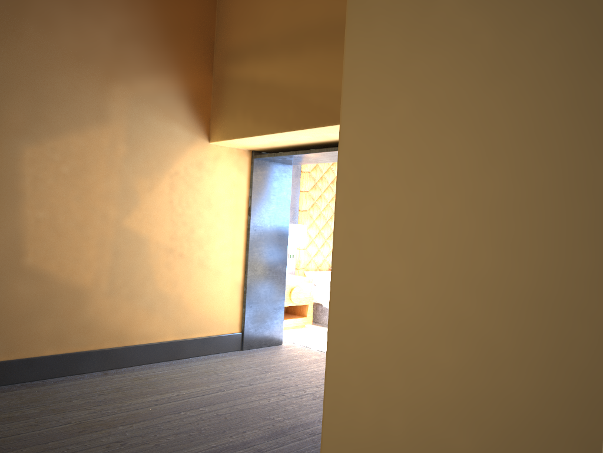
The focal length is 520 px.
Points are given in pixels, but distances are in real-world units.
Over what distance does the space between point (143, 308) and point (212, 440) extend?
197cm

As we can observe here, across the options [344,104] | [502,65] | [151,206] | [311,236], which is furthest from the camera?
[311,236]

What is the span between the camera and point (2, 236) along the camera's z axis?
13.4 ft

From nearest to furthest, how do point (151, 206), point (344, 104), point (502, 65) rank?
point (502, 65), point (344, 104), point (151, 206)

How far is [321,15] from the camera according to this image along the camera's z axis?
13.9ft

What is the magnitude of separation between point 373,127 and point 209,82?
4.87m

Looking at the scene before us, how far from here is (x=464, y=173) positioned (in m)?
0.66

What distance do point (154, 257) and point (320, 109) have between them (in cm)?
212

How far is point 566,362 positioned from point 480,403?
0.39 ft

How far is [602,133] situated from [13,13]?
4.63 metres

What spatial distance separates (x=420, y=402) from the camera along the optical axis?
70cm

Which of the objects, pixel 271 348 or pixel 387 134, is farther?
pixel 271 348

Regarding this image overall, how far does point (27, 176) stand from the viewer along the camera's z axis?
419 centimetres

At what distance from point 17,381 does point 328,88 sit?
343cm

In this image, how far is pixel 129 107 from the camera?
475 centimetres

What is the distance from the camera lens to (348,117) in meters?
0.81

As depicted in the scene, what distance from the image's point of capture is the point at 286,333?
677cm

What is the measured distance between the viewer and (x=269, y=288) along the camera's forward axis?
5.96 meters

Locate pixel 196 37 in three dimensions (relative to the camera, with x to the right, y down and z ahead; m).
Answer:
(-1.04, -1.98, 5.19)

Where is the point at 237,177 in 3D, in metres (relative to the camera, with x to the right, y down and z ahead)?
(-0.69, -0.65, 5.62)

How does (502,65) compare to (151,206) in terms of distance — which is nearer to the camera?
(502,65)

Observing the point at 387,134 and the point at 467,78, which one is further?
the point at 387,134

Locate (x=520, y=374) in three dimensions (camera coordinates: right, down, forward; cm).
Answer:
(25, 16, 60)
